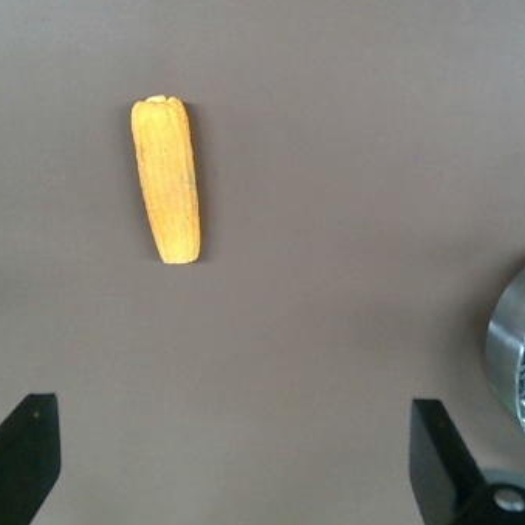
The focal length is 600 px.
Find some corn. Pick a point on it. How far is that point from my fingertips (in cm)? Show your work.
Where the fingertips would meet: pixel (240, 412), depth ≈ 16.4 cm
Corn: pixel (160, 121), depth ≈ 52.5 cm
Forward = object depth − fingertip depth = 52.5 − 16.4 = 36.1 cm
Right of the fingertips ≈ -9.3 cm
Down from the fingertips ≈ -12.4 cm
Distance = √(forward² + right² + down²) = √(36.1² + (-9.3)² + (-12.4)²) = 39.3 cm
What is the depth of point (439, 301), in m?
0.616
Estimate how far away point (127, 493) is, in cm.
64.2
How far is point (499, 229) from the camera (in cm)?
60.5
